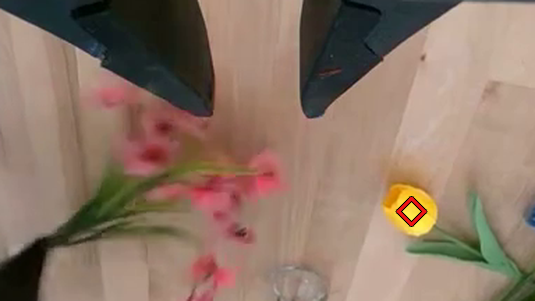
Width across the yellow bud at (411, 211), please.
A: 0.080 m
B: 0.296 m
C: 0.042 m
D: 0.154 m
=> C: 0.042 m
